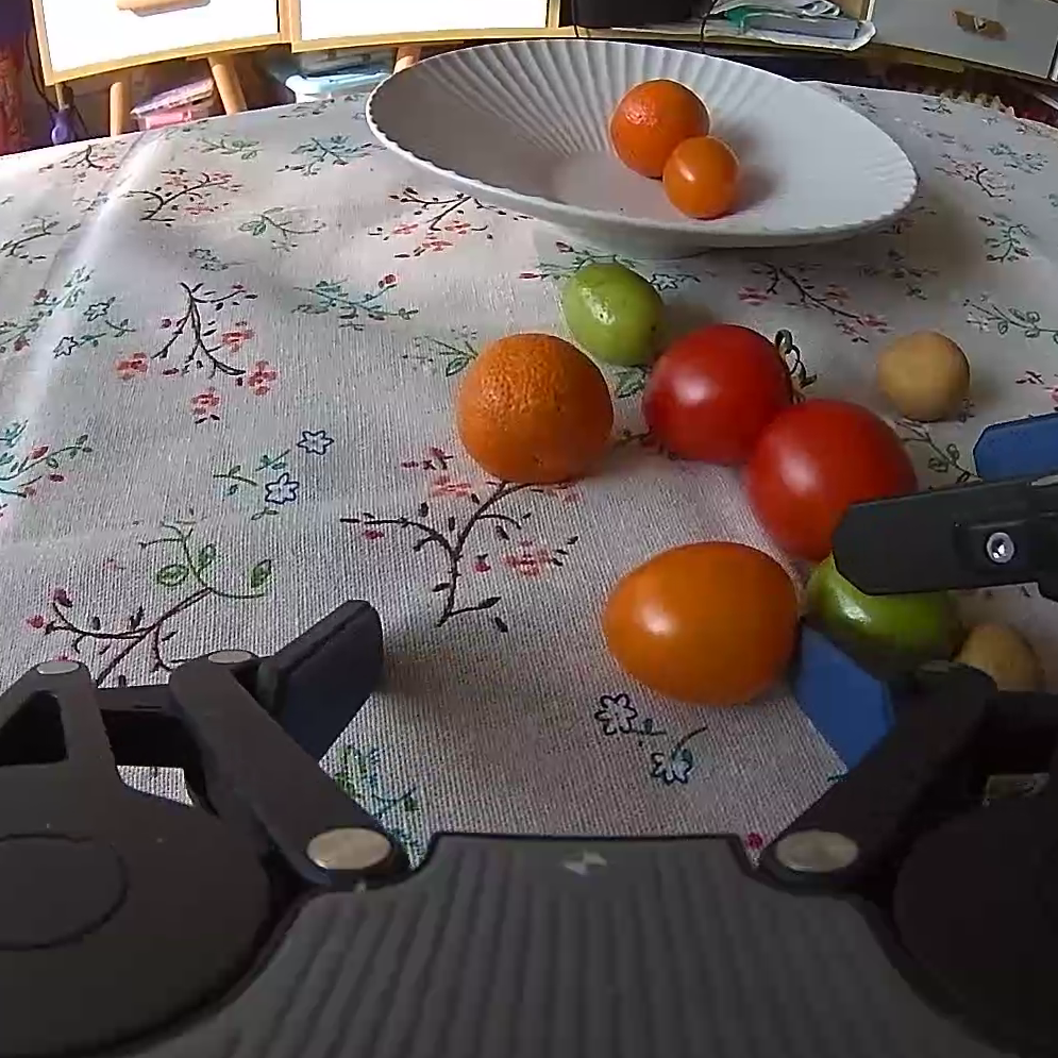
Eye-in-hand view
Which image half, right or left, should the arm drop a lid in so it is on the other side from the orange tomato at x=700, y=623? Left.
Going from the top of the image toward the bottom, which do you get to later: the green fruit at x=610, y=312 or the orange tomato at x=700, y=623? The orange tomato.
